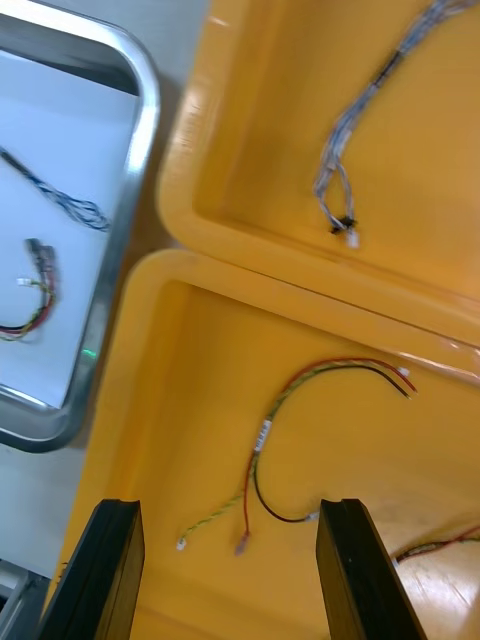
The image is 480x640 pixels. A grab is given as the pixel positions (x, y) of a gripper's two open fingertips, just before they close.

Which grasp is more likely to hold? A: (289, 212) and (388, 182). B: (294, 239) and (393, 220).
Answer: B

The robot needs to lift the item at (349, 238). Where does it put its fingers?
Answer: [[308, 229], [378, 231]]

